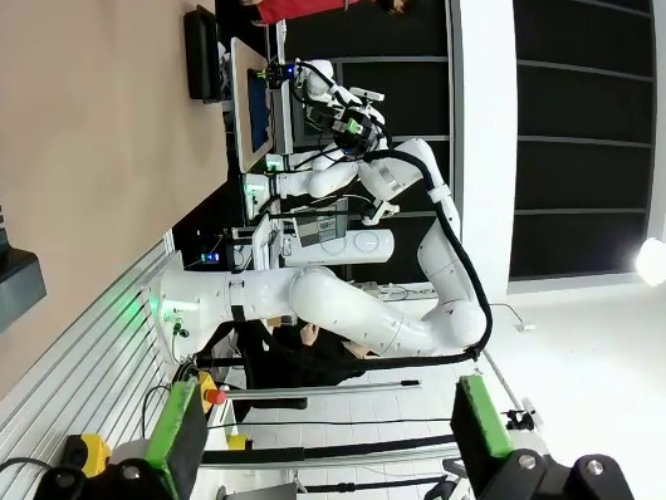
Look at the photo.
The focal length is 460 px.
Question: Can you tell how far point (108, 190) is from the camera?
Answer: 0.46 m

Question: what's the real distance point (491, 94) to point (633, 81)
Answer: 2.13 m

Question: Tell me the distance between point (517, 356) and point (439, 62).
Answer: 3.19 m

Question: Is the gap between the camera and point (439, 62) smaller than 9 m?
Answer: yes

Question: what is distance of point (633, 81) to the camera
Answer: 4.57 m

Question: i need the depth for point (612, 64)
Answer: 4.51 m

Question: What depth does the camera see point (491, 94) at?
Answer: 4.51 m

